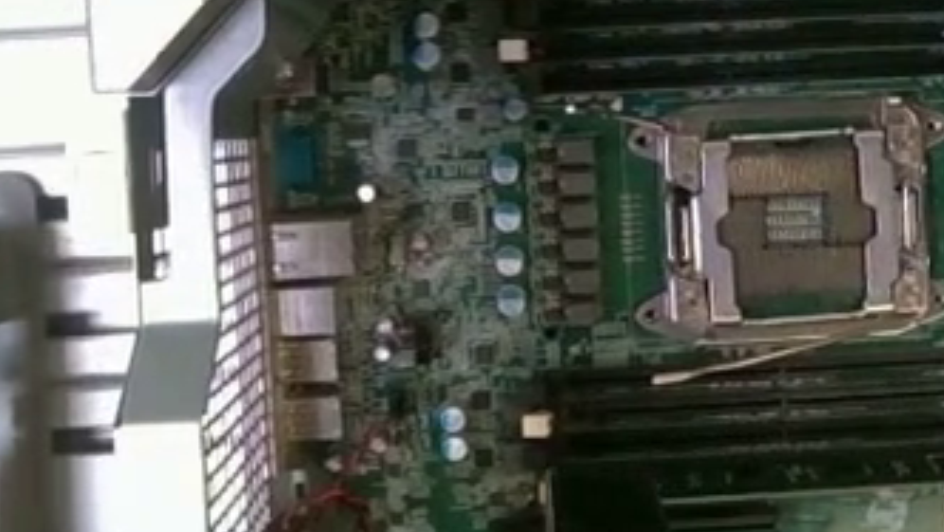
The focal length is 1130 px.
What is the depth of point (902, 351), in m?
0.357
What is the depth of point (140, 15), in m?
0.211
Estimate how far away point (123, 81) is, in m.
0.212
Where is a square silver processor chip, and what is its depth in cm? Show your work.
Location: (794, 200)
Edge pixels: (667, 228), (926, 216)
Apparent size = sqrt((926 - 667)^2 + (228 - 216)^2) = 259 px
Physical size: about 8.2 cm
Depth = focal length * physical size / apparent size = 1130 * 8.2 / 259 = 35.8 cm
